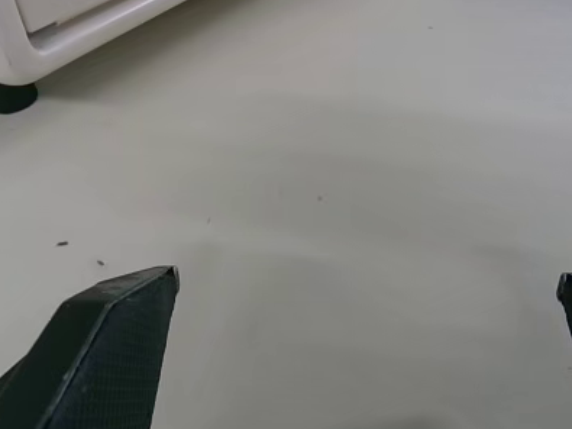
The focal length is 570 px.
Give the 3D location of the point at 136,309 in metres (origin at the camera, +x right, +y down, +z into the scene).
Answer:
(-0.021, 0.014, 0.083)

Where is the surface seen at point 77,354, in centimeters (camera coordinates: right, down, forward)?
(-2.4, 1.6, 6.7)

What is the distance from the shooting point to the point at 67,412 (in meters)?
0.062

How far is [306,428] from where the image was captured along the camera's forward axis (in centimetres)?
11.4

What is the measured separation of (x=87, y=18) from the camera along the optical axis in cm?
20.1

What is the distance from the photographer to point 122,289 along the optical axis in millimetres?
83

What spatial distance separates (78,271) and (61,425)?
95mm

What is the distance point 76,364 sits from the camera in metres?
0.066

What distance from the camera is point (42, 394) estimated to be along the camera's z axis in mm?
62

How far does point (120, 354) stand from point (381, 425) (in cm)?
6.2

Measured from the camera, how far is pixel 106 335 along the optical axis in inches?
2.84

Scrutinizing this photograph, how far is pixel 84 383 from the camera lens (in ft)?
0.216

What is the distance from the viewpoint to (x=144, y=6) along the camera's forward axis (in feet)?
0.695

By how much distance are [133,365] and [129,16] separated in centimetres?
16.1

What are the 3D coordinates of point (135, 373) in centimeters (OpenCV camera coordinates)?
(-2.1, 2.2, 8.0)
